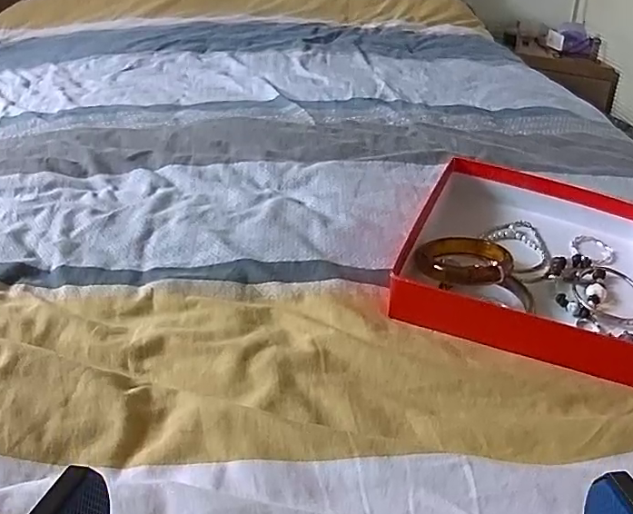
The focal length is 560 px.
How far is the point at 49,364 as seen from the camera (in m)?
0.325

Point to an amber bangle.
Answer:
(465, 259)

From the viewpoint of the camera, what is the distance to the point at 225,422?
0.302 metres

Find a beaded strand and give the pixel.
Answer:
(522, 236)

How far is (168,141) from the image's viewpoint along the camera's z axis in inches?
25.56

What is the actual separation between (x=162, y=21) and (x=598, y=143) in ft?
3.673

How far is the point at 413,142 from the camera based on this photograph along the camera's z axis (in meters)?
0.650

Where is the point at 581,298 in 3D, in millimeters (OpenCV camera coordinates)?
(211, 30, 410)

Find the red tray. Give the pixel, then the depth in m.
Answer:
(527, 333), 0.353 m

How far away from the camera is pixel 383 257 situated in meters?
0.454

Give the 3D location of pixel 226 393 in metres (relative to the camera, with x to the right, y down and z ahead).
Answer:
(-0.055, 0.082, 0.328)

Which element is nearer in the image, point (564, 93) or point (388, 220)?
point (388, 220)

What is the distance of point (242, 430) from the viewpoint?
29.8cm

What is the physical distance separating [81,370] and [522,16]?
2183mm

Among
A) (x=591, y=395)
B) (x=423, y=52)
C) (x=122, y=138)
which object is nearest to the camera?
(x=591, y=395)

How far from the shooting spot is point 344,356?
13.90 inches

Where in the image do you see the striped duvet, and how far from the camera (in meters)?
(118,256), 0.451 meters

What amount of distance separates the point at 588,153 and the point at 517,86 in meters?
0.308

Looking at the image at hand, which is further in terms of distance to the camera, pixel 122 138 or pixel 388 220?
pixel 122 138

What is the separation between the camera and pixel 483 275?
1.315 ft

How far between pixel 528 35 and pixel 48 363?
2.108 meters
